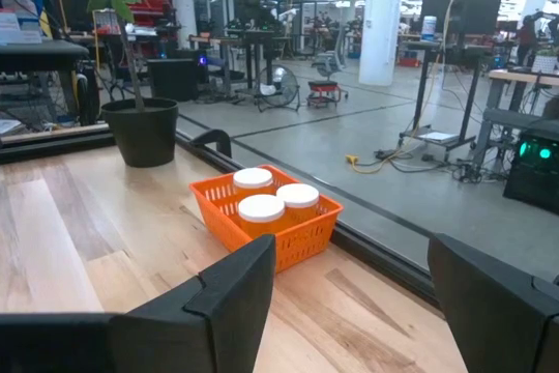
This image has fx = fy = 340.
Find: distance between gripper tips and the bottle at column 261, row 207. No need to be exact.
Around 232 millimetres, I'd say.
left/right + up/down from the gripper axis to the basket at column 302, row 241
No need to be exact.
It's 30 millimetres left and 115 millimetres down.
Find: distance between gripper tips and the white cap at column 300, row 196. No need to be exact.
Around 249 millimetres, I'd say.
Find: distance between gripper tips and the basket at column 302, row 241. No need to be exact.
Around 237 millimetres, I'd say.
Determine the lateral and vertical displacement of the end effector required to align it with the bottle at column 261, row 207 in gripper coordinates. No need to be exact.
Go 70 millimetres left and 78 millimetres down.
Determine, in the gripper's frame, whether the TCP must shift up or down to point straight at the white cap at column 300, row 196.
You'd move down.
